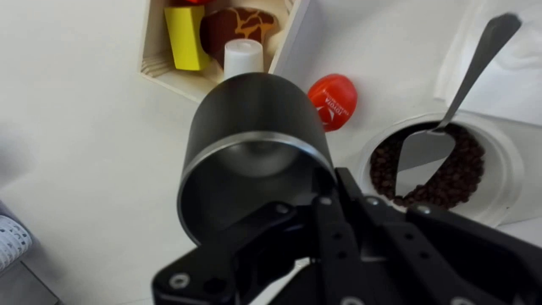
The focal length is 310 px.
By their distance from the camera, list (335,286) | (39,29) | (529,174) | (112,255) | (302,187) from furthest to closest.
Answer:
(112,255) → (39,29) → (529,174) → (302,187) → (335,286)

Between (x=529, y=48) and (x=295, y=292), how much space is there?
1.043 ft

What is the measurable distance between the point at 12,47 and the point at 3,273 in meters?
0.464

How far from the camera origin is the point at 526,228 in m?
0.356

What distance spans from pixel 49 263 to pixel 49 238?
3.31 inches

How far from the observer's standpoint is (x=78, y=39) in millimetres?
386

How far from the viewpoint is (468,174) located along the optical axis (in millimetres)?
324

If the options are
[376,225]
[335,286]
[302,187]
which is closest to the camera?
[335,286]

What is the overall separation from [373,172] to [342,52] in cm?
13.7

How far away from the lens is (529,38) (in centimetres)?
27.1

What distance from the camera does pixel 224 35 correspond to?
0.326m

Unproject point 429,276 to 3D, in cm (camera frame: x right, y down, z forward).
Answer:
(3.9, 3.1, 7.8)

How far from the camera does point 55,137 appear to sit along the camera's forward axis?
0.475 metres

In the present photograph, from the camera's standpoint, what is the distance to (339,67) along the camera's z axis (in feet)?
1.069

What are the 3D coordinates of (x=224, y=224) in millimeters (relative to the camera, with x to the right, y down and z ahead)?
(-31, 45, 196)

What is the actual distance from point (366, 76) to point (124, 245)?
19.80 inches

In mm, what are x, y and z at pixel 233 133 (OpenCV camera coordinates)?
(-18, -10, 144)

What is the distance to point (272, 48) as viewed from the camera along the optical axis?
1.079ft

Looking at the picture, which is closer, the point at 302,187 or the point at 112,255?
the point at 302,187

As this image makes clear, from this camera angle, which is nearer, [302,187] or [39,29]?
[302,187]

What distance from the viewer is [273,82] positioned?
0.593 ft

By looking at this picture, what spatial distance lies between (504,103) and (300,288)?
31.3 cm

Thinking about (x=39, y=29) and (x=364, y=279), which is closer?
(x=364, y=279)
